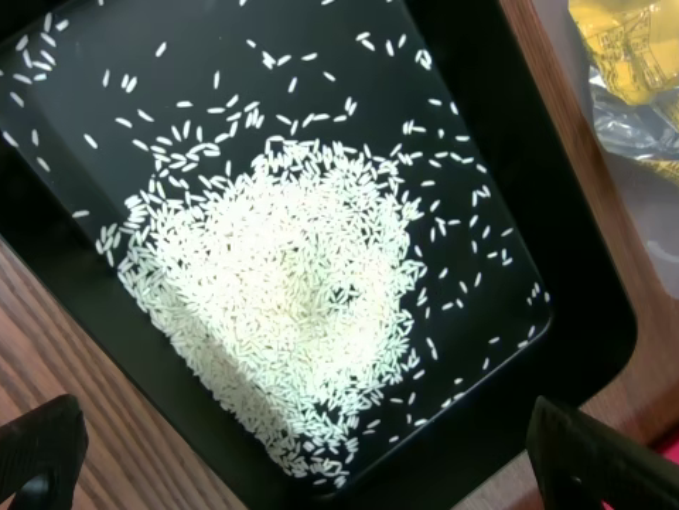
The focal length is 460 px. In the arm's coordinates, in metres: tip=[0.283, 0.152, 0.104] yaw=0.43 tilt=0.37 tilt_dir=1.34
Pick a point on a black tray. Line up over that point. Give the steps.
Black tray: at (459, 451)
Where the gripper would land: (250, 291)
Gap right in the image ≈ 0.098 m
Gap up in the image ≈ -0.080 m
Image right, in the arm's axes = (cos(yaw), sin(yaw)) = (cos(0.43), sin(0.43)) = (0.909, 0.417)
Image up, in the arm's axes = (-sin(yaw), cos(yaw)) = (-0.417, 0.909)
Move = gap right · image right + gap up · image up = 0.098 · (0.909, 0.417) + (-0.080) · (-0.417, 0.909) = (0.122, -0.032) m
New position = tip + move = (0.283, 0.152) + (0.122, -0.032) = (0.405, 0.120) m
Distance to move = √(0.122² + (-0.032)²) = 0.126 m
Lined up already (within 0.02 m)? 0.126 ≥ 0.02, so no
